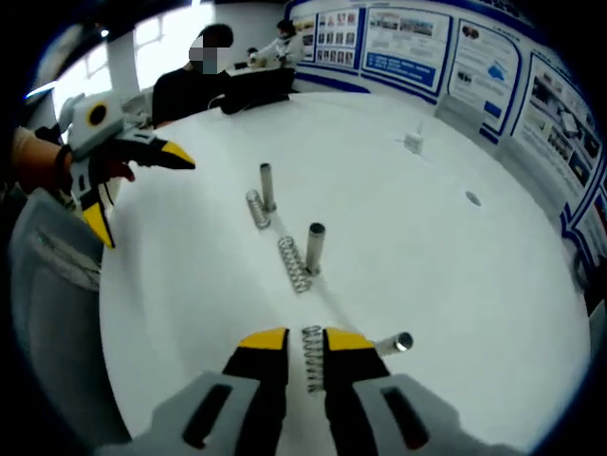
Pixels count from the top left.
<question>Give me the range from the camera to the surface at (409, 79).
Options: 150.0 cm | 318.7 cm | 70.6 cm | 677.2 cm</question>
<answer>150.0 cm</answer>
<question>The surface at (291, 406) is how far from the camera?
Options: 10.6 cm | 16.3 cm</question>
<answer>10.6 cm</answer>
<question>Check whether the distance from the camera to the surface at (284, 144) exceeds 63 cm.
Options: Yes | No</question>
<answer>No</answer>
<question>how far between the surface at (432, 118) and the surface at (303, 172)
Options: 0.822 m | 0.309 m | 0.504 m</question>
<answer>0.822 m</answer>
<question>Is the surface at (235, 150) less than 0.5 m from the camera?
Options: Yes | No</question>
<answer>Yes</answer>
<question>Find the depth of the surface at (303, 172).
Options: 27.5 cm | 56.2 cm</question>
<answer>27.5 cm</answer>
